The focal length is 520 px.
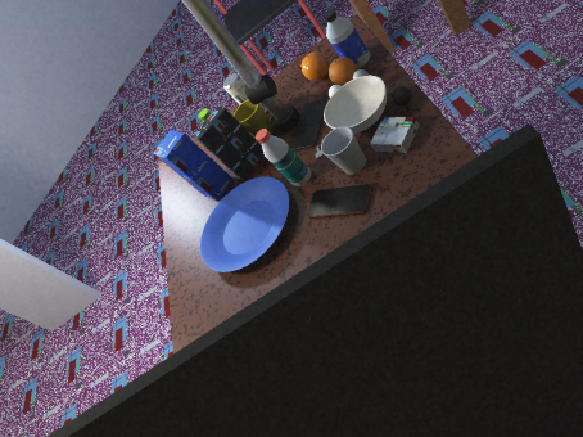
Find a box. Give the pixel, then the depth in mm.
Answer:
[193,165], 1255 mm

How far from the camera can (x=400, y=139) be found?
1037mm

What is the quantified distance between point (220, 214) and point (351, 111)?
15.78 inches

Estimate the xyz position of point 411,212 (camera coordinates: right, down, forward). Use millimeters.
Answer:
(128, -7, 545)

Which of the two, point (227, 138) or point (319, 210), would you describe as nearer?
point (319, 210)

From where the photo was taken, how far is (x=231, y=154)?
1270 millimetres

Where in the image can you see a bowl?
(356, 104)

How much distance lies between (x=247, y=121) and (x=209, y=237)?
12.12 inches

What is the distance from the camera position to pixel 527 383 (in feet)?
2.98

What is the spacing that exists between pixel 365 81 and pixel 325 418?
29.00 inches

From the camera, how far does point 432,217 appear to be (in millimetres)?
552

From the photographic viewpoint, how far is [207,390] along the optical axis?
672mm

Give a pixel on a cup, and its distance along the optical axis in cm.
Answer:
[347, 157], 105.1 cm

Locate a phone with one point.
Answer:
[308,125]

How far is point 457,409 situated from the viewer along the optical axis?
2.981 feet

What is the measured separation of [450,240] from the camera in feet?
1.92

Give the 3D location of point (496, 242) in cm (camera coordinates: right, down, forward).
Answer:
(24.4, 2.8, 60.9)

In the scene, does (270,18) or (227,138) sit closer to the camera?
(227,138)

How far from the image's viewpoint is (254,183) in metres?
1.25

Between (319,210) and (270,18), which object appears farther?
(270,18)

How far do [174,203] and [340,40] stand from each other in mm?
625
